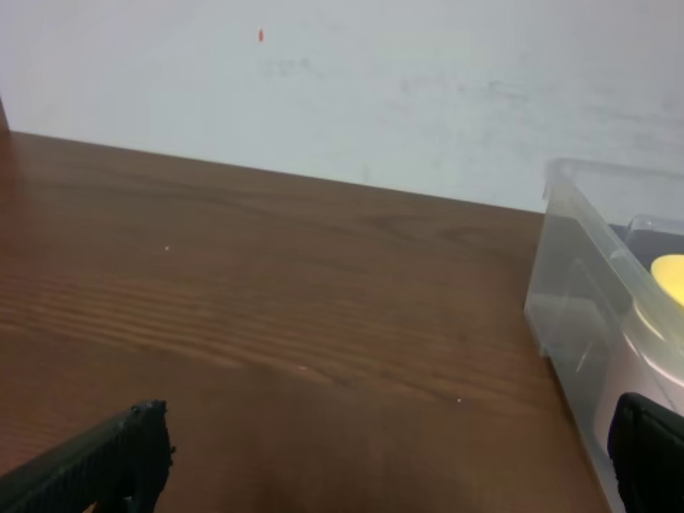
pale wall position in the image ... (x=392, y=86)
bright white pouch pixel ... can't see any bright white pouch
